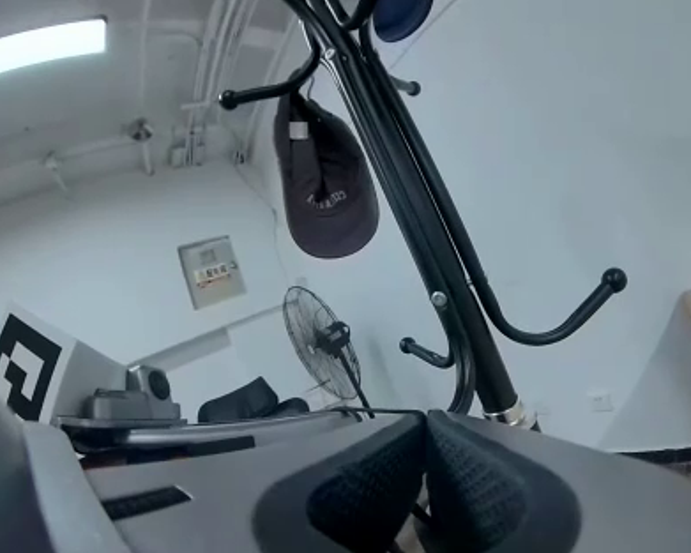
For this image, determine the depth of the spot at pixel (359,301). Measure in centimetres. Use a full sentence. In this image, the depth of the spot at pixel (359,301) is roughly 188.9 cm.
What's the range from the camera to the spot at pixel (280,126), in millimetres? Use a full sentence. The z-distance from the camera to the spot at pixel (280,126) is 412 mm.
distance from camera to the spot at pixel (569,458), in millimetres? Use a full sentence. Looking through the camera, the spot at pixel (569,458) is about 45 mm away.
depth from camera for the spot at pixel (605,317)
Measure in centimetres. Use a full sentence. The spot at pixel (605,317) appears at a camera distance of 63.1 cm.
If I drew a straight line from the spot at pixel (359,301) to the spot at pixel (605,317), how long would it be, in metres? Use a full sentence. Between the spot at pixel (359,301) and the spot at pixel (605,317), the distance is 1.481 m.
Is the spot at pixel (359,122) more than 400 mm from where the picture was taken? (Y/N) N
